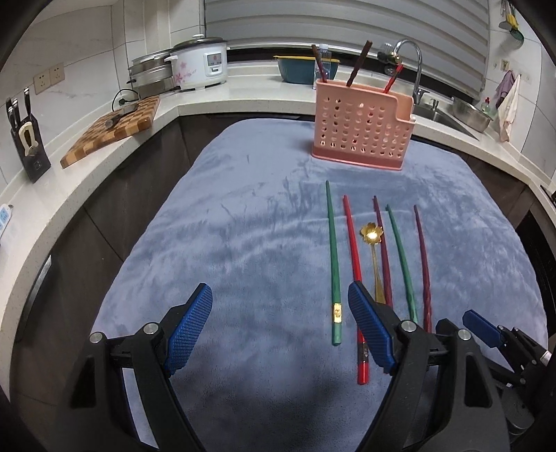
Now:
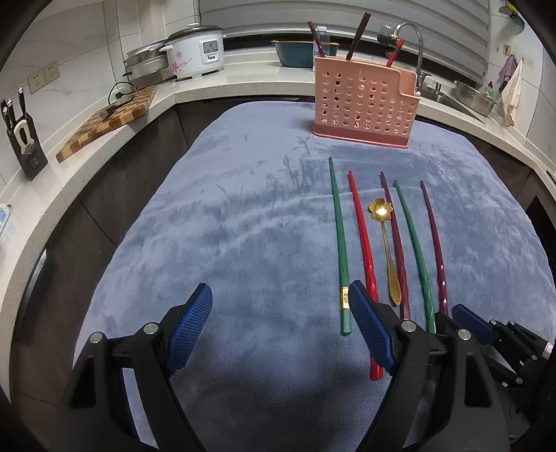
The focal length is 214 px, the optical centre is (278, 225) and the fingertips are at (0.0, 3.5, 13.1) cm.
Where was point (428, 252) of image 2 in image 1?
[414, 272]
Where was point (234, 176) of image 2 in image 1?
[237, 197]
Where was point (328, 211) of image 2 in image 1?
[323, 234]
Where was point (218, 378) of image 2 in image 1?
[224, 381]
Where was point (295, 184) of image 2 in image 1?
[294, 207]
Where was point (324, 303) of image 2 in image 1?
[318, 317]
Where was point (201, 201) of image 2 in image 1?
[207, 220]
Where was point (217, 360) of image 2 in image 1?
[223, 365]
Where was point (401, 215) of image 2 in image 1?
[390, 237]
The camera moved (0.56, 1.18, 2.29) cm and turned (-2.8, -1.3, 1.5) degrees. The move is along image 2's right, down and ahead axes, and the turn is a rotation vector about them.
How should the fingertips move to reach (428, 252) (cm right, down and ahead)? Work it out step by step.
Match in image 1: (414, 272)
Lens distortion: too large to triangulate
Depth by eye ~ 18.2 cm
Right of the camera ~ 15.7 cm
Down from the camera ~ 2.8 cm
From the fingertips = (right, down, depth) - fingertips = (15.7, 2.8, 18.2) - (0.0, 3.5, 13.1) = (15.7, -0.7, 5.1) cm
Would the fingertips close on that exact spot? no
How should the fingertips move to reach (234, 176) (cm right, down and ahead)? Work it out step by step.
Match in image 1: (237, 197)
Lens distortion: too large to triangulate
Depth by eye ~ 27.2 cm
Right of the camera ~ -5.8 cm
Down from the camera ~ -6.4 cm
From the fingertips = (right, down, depth) - fingertips = (-5.8, -6.4, 27.2) - (0.0, 3.5, 13.1) = (-5.8, -9.9, 14.1) cm
Would the fingertips close on that exact spot? no
